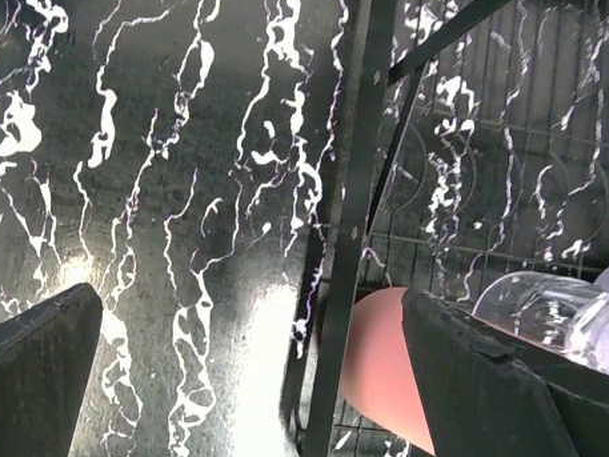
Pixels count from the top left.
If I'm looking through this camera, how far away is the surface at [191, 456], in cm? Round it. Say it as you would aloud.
thirty-three centimetres
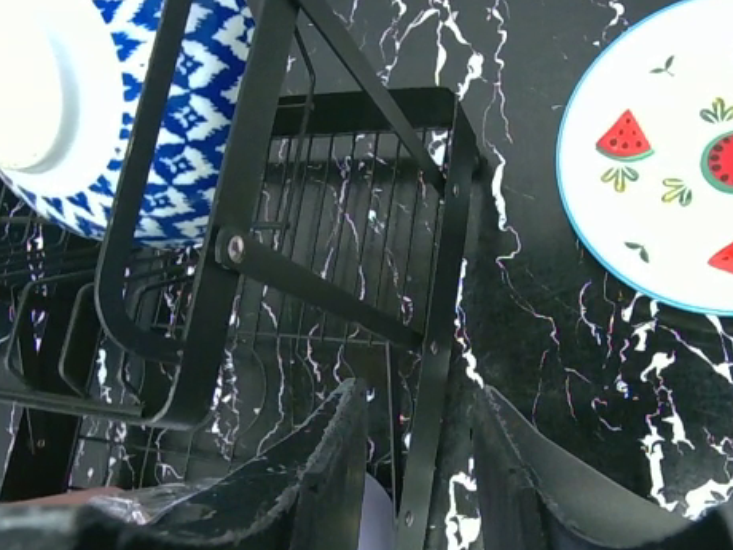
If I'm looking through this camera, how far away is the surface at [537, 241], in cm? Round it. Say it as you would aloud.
forty centimetres
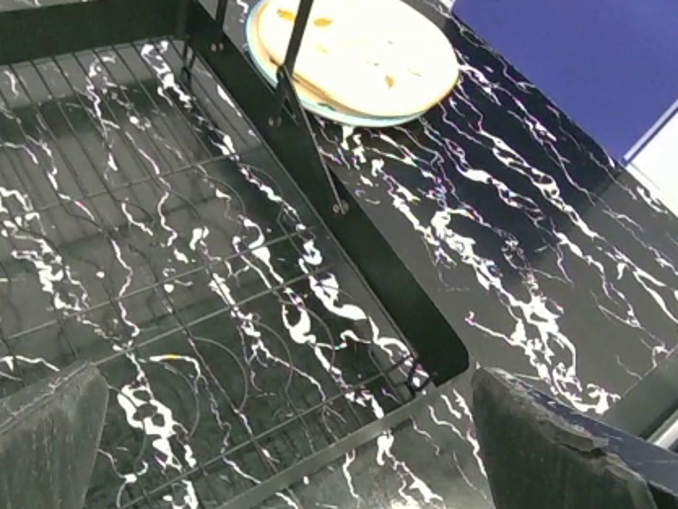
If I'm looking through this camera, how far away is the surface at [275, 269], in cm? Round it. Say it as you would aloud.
forty-nine centimetres
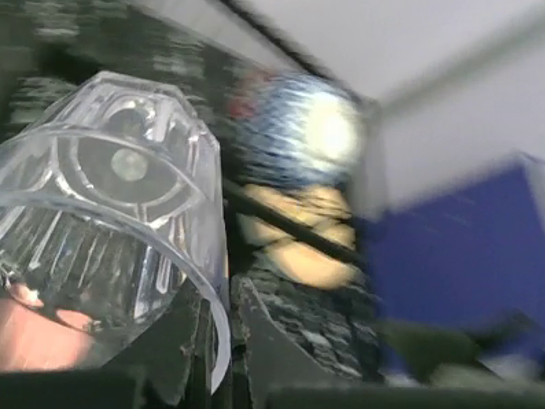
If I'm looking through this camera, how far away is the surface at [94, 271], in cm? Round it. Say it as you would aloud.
fifteen centimetres
